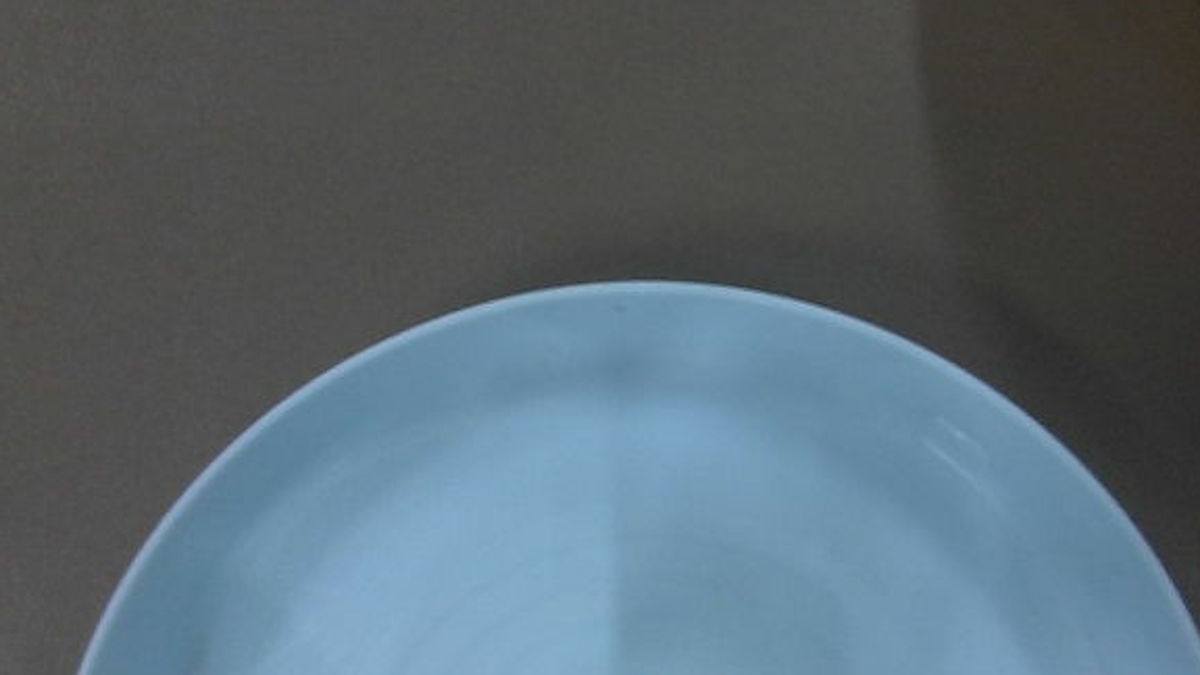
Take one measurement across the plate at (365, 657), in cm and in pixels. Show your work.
Real span ≈ 15.8 cm
Opposite edges: (119, 589), (1171, 589)
Apparent span = 1171 − 119 = 1052 px
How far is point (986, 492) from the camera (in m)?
0.156
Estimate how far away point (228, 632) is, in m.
0.161
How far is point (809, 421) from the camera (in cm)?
16.1
